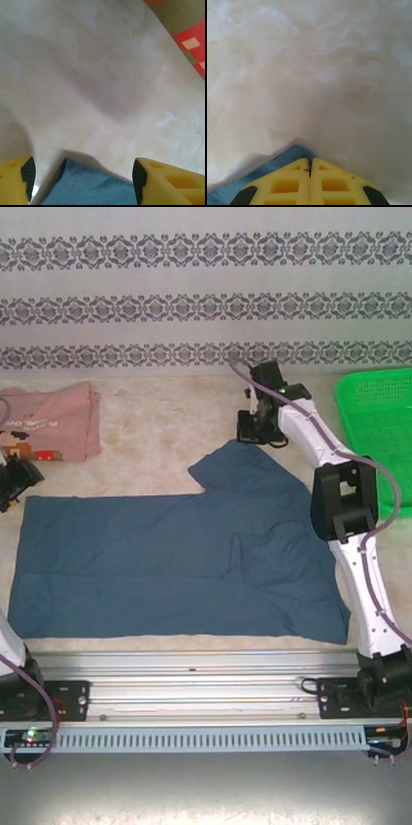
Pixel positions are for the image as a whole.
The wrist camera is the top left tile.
how far forward along the gripper's axis is the blue shirt at [85, 190] relative to the finger tips
(in mm) A rough figure will do. Leave out the unit.
7

From what the wrist cam shows, up or down to be dead-on the blue shirt at [85, 190]?
down

